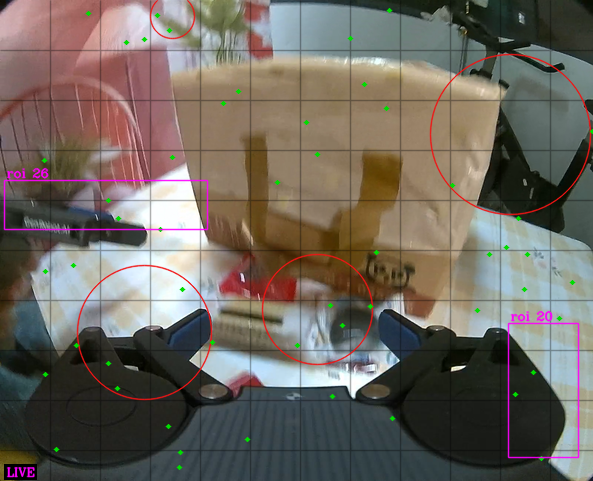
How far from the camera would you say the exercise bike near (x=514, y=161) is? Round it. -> 83 centimeters
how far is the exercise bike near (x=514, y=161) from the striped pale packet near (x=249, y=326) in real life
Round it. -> 119 centimeters
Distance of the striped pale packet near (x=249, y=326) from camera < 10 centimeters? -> no
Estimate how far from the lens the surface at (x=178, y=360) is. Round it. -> 7 centimeters
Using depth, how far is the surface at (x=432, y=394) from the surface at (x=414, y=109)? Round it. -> 16 centimeters
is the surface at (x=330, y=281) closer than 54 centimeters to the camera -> yes
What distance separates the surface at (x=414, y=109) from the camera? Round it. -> 14 centimeters
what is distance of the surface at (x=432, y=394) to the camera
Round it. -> 5 centimeters
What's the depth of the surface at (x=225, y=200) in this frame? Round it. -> 29 centimeters
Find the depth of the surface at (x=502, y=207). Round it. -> 106 centimeters
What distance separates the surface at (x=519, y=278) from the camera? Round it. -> 27 centimeters
